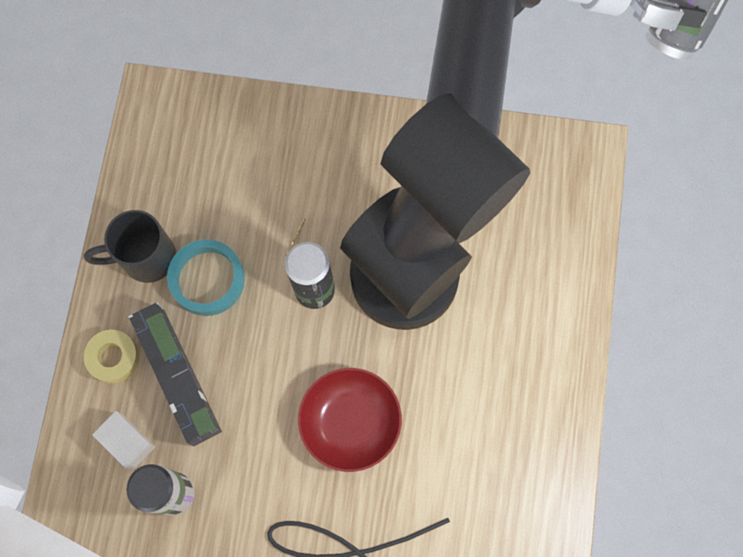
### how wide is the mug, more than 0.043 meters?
yes

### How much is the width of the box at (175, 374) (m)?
about 0.04 meters

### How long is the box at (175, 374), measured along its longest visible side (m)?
about 0.18 meters

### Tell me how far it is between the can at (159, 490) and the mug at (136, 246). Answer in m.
about 0.36 meters

